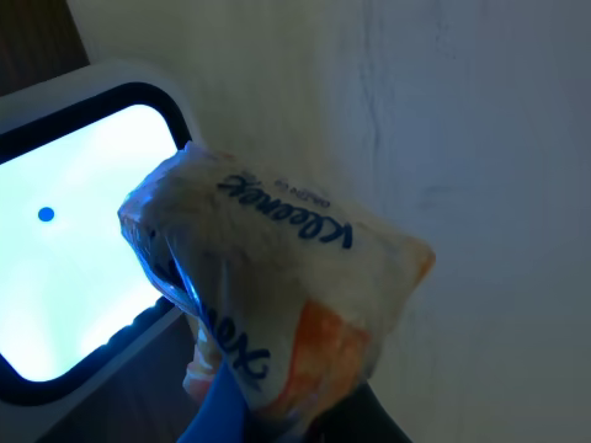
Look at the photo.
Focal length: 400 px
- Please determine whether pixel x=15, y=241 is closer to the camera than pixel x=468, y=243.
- Yep.
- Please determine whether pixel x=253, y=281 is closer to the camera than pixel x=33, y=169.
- Yep.
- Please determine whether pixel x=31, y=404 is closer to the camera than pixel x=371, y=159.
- Yep.
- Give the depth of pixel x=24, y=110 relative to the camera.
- Approx. 3.7 inches.
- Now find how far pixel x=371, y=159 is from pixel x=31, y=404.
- Approx. 6.0 inches.
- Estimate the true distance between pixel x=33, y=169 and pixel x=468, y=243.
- Approx. 6.6 inches.
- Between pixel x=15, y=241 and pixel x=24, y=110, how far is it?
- Approx. 1.3 inches.
